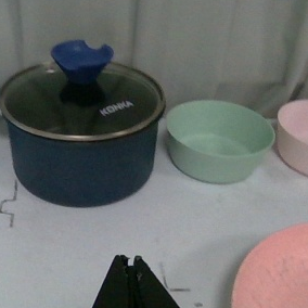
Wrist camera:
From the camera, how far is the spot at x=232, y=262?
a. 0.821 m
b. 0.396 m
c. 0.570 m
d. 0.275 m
b
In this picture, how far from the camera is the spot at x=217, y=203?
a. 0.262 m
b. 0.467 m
b
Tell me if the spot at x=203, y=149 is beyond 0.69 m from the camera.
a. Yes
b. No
b
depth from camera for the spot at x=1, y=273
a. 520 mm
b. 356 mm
b
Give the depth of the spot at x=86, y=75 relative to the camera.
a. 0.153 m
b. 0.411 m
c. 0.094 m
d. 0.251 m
b
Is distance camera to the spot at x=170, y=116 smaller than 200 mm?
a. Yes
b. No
b
